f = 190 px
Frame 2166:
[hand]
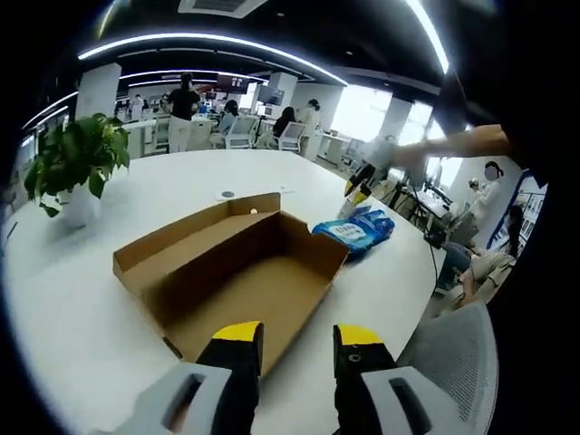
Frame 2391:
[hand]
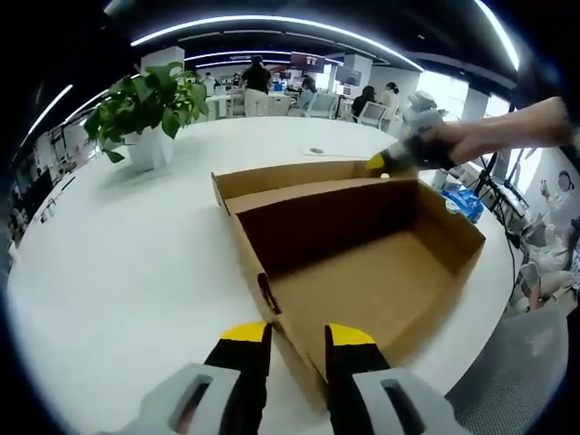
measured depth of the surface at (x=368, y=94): 85.0 inches
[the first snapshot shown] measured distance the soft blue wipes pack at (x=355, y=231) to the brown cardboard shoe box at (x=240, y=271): 11.7 inches
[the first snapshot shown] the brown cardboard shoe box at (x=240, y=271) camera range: 12.8 inches
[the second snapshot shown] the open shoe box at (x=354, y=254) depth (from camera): 9.1 inches
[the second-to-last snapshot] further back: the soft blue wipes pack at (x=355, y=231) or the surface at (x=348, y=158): The surface at (x=348, y=158)
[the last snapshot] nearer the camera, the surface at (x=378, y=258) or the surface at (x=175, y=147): The surface at (x=378, y=258)
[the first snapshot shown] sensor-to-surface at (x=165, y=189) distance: 19.2 inches
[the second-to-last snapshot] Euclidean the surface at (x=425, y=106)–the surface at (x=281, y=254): 188.7 inches
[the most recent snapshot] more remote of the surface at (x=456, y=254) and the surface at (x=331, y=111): The surface at (x=331, y=111)
